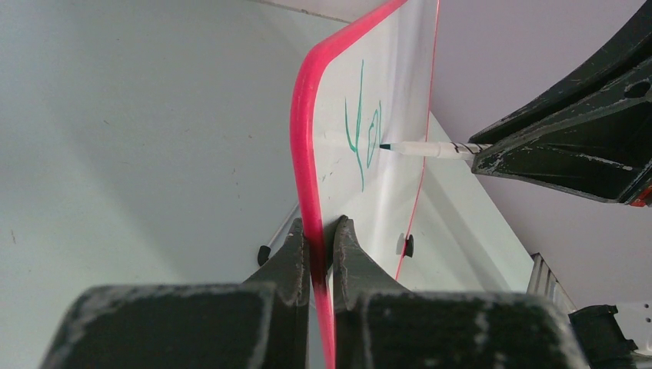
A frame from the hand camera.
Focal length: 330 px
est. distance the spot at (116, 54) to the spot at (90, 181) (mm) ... 153
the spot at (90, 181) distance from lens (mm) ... 258
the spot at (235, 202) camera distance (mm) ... 334
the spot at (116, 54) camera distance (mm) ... 333
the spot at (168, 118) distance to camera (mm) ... 334
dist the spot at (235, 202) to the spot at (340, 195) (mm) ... 221
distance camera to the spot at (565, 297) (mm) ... 783
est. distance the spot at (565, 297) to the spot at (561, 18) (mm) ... 626
